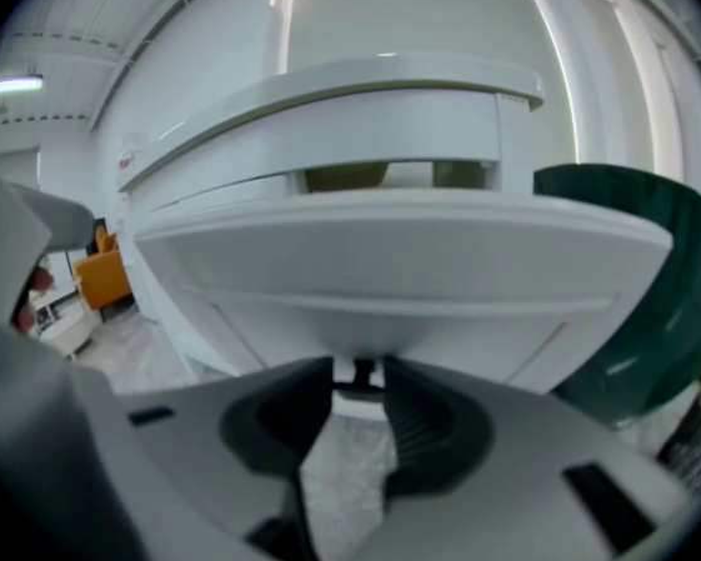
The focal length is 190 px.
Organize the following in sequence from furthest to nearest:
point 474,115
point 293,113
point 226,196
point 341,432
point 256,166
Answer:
1. point 341,432
2. point 226,196
3. point 256,166
4. point 293,113
5. point 474,115

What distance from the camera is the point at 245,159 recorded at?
23.6cm

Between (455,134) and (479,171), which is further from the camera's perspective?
(479,171)

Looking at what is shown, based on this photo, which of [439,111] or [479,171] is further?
[479,171]

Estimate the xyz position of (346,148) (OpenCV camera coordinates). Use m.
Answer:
(-0.006, -0.165, 0.203)

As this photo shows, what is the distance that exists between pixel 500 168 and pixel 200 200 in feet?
1.58

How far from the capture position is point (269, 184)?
24.4cm

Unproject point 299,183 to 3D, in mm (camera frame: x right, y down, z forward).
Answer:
(-78, -145, 255)

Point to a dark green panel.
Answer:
(682, 290)

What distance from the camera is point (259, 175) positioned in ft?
0.80

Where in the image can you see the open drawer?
[391,265]

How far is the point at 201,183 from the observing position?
269 millimetres

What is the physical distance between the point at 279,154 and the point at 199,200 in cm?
20.0

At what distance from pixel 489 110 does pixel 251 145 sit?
0.33 meters

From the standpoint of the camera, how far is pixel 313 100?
0.18 m

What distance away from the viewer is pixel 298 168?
8.92 inches

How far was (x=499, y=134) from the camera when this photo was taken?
0.15 meters

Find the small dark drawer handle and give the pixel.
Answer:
[360, 384]

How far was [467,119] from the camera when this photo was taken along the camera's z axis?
15.3 centimetres
